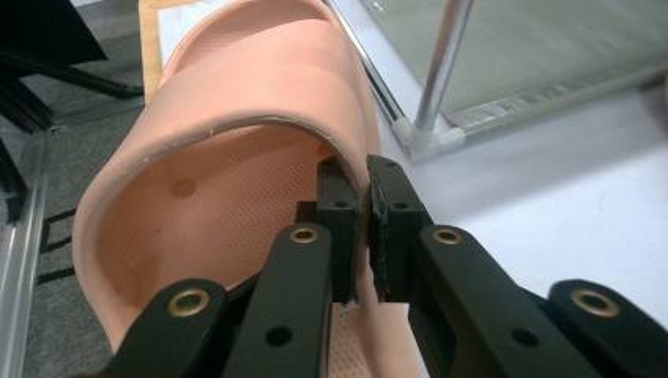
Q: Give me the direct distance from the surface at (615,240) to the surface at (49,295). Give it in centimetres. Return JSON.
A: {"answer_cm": 110}
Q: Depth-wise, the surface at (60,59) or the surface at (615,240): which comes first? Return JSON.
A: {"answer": "surface at (615,240)"}
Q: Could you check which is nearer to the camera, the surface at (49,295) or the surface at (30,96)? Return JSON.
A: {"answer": "surface at (49,295)"}
